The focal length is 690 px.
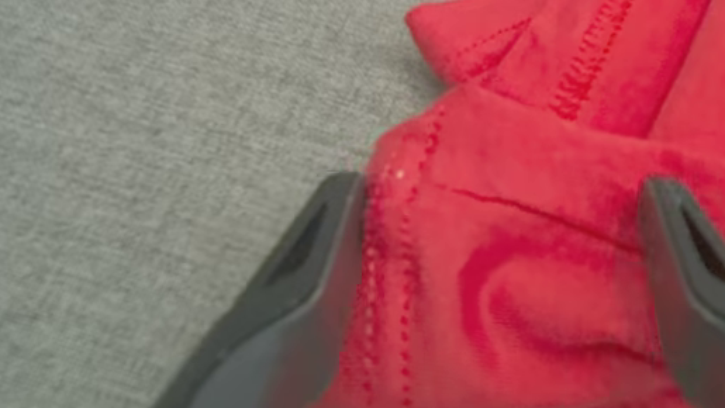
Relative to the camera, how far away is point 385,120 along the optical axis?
0.132m

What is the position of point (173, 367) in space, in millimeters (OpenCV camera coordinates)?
(-26, 23, 106)

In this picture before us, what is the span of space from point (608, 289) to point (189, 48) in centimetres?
8.9

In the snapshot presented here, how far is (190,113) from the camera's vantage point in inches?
5.07

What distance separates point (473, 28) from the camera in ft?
0.422

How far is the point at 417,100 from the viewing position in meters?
0.135

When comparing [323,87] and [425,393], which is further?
[323,87]

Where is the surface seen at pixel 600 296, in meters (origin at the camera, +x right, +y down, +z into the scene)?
(0.035, 0.013, 0.098)

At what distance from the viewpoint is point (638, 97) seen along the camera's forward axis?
118 mm

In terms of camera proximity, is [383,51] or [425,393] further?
[383,51]

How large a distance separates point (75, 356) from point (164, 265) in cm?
1.8

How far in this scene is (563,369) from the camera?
3.90 inches

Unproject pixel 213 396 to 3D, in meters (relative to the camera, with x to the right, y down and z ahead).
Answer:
(-0.014, 0.019, 0.073)

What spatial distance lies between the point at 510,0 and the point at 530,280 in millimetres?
62

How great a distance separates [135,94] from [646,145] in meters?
0.089

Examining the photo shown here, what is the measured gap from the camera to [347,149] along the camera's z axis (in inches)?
5.03

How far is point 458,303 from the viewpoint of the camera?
0.327 ft

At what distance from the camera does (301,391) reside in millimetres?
83

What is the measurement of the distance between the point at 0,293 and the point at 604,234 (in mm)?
89

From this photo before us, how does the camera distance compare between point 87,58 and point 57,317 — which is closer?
point 57,317

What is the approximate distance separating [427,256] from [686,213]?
0.121 ft
